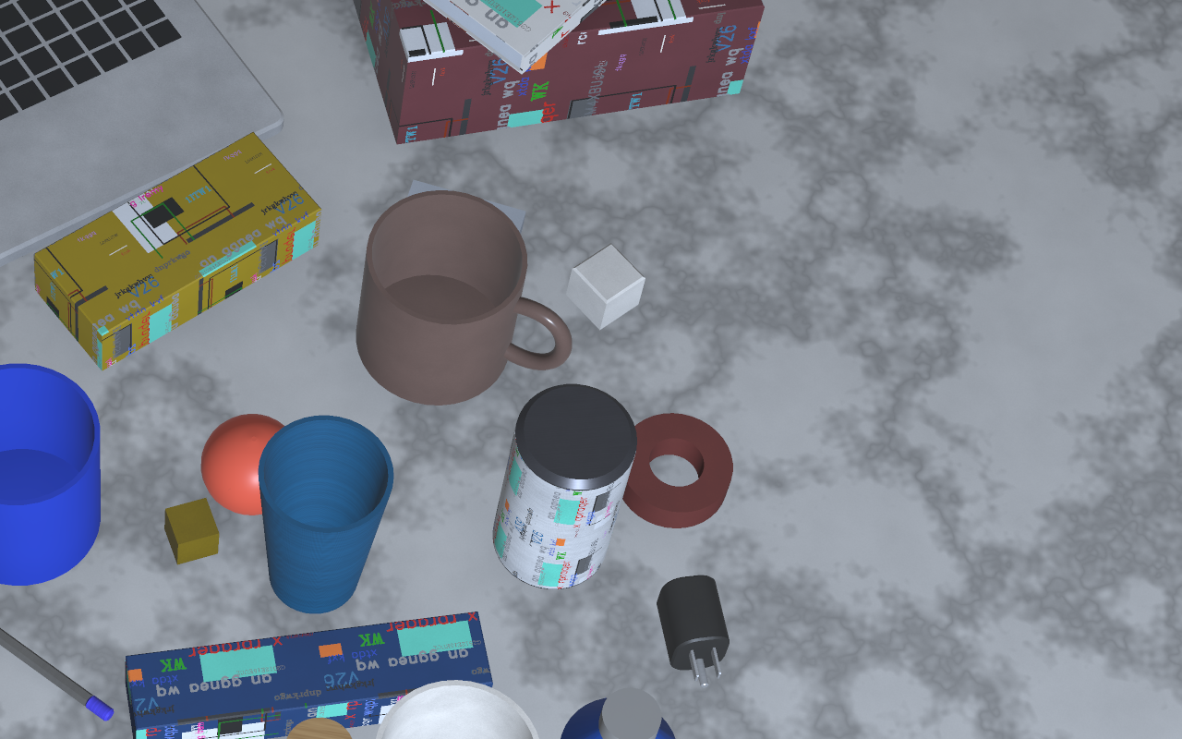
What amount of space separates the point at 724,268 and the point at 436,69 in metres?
0.213

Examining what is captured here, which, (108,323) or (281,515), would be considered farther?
(108,323)

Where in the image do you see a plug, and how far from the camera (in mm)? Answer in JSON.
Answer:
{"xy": [693, 624], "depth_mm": 1650}

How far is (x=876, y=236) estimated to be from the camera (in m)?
1.855

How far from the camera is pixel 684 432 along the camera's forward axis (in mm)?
1738

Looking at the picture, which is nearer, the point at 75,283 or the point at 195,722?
the point at 195,722

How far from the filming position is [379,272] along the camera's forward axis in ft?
5.762

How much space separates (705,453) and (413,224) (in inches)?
8.43

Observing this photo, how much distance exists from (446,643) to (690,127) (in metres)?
0.415

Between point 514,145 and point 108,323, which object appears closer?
point 108,323

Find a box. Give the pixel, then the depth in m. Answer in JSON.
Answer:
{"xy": [176, 250], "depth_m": 1.732}

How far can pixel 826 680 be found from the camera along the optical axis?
168.7cm

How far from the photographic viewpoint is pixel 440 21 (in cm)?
178.4

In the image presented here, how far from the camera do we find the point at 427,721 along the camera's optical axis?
1565 millimetres

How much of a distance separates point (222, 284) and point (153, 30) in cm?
19.4

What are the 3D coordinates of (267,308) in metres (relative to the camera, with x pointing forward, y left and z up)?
(1.766, 0.190, 0.036)

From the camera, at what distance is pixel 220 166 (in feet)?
5.798

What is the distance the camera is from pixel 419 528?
1.703 meters

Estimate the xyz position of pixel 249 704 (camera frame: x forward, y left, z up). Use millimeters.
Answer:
(1594, 181, -178)
